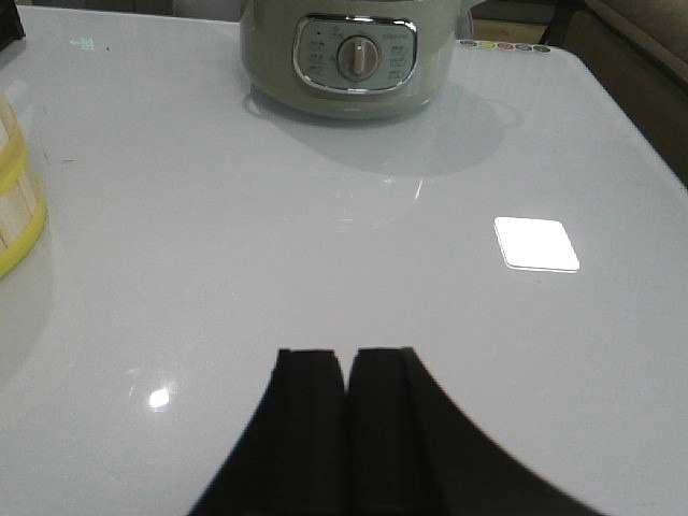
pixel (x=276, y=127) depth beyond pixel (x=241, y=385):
0.24 m
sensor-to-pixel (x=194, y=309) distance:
0.37 m
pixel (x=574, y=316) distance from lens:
0.39 m
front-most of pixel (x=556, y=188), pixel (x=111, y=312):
pixel (x=111, y=312)
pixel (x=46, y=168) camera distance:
0.48 m
